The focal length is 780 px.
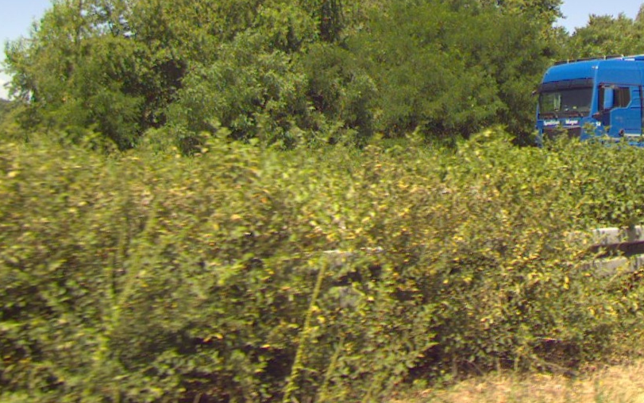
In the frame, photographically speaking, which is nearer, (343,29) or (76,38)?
(76,38)

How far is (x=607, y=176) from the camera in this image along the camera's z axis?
543cm

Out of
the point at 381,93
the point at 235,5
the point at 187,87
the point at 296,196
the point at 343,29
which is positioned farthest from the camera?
the point at 343,29

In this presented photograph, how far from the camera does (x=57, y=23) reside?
27.8 m

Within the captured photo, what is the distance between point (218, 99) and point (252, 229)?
24.4 meters

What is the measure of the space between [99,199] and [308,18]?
2842 centimetres

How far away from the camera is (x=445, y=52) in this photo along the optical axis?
110 ft

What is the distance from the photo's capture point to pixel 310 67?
29962mm

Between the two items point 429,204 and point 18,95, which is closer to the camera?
point 429,204

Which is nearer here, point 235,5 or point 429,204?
point 429,204

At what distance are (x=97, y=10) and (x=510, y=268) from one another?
1053 inches

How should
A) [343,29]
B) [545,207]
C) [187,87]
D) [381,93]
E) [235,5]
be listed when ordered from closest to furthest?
[545,207]
[187,87]
[381,93]
[235,5]
[343,29]

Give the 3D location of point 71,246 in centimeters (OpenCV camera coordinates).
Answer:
(-107, 17, 345)

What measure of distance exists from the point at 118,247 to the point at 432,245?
61.9 inches

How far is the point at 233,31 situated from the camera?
108 feet

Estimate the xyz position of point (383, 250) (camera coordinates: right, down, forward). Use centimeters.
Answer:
(33, 25, 422)

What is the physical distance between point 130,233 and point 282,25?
28.0 m

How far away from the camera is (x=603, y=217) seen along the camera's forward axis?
5.26 meters

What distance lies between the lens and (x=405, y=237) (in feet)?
13.9

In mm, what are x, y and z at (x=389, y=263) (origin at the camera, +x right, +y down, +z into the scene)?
(359, 313, 4203)

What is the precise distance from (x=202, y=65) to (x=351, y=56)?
5.87m

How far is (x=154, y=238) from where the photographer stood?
3.22 metres

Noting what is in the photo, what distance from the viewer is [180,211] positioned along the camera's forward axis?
13.4 feet
